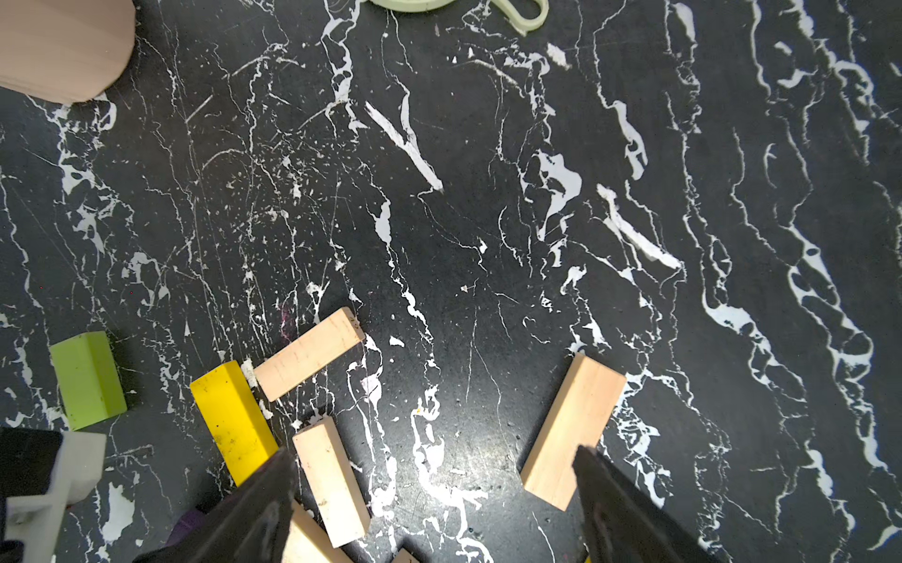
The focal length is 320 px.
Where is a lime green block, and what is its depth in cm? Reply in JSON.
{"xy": [82, 354], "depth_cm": 22.6}
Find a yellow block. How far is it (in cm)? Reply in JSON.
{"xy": [233, 417], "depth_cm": 21.9}
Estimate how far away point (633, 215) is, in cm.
21.4
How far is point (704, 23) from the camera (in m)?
0.212
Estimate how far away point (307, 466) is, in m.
0.215
